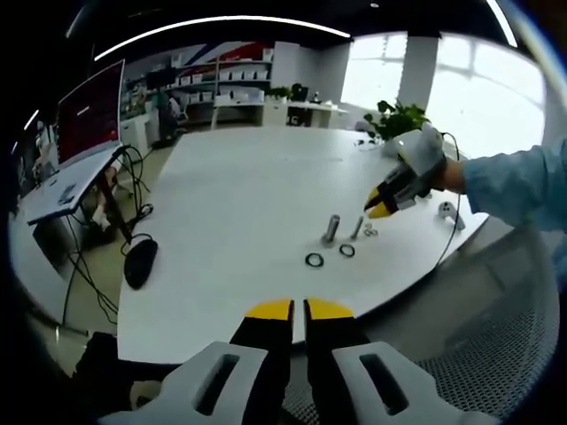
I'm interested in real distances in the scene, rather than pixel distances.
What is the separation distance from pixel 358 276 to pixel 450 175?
9.71 inches

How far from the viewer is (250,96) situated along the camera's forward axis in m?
2.747

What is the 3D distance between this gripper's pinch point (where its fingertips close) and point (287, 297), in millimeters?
178

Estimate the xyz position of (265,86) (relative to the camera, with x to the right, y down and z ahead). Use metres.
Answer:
(-0.798, -3.523, 4.186)

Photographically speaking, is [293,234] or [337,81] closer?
[293,234]

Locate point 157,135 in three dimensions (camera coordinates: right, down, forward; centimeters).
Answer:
(-295.2, -171.9, 296.3)

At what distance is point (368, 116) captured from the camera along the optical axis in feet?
3.113

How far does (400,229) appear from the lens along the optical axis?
0.446 metres

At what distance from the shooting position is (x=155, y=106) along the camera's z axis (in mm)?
2510

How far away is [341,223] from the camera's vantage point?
0.441m

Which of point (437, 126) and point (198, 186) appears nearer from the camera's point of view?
point (198, 186)

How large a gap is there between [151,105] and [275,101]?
2662mm

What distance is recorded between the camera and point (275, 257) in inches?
13.58

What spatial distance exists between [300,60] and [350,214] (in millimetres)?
5591

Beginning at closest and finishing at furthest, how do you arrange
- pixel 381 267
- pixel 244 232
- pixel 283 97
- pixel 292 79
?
pixel 381 267 < pixel 244 232 < pixel 283 97 < pixel 292 79

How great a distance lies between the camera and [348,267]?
13.38 inches

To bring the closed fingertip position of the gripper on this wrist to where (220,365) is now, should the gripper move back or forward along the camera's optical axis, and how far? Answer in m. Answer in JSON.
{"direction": "back", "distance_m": 0.076}

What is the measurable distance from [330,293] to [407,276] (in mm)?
178

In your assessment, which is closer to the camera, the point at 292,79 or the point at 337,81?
the point at 337,81

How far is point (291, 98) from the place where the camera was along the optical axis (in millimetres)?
2914

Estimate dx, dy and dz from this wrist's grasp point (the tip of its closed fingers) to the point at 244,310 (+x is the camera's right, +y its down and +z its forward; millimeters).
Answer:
(-74, 94, 131)

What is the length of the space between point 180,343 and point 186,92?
5.674 meters

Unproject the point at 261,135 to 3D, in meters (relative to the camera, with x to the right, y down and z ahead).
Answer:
(-0.186, -0.458, 0.985)

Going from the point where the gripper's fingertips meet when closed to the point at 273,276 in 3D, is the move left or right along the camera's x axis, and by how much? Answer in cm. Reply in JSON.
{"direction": "left", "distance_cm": 3.4}

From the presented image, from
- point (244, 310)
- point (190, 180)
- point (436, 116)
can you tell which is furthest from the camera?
point (436, 116)

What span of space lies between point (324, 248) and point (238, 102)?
300.0cm

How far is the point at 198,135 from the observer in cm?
95.8
